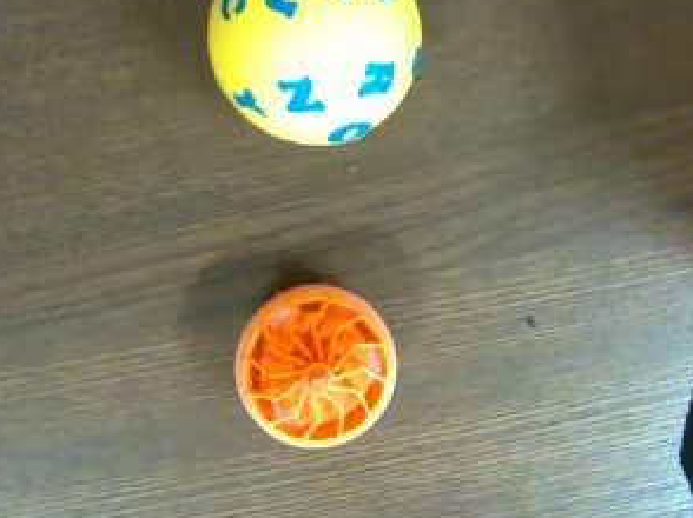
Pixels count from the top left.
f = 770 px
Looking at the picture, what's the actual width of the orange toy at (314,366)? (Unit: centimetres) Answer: Roughly 5.2 cm
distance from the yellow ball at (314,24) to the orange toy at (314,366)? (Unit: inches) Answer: Roughly 4.2 in
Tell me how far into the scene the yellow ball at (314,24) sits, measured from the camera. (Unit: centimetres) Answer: Roughly 21.0 cm
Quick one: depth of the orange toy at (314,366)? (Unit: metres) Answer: Roughly 0.240 m
